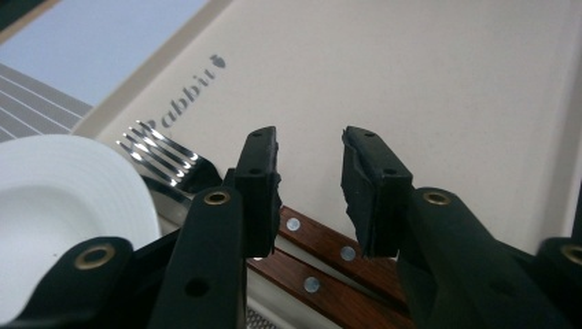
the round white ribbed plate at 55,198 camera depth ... 15.5 centimeters.
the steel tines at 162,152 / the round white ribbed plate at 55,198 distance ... 5.9 centimeters.
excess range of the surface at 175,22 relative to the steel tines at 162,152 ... 9.1 centimeters.
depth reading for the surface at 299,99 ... 18.7 centimeters.
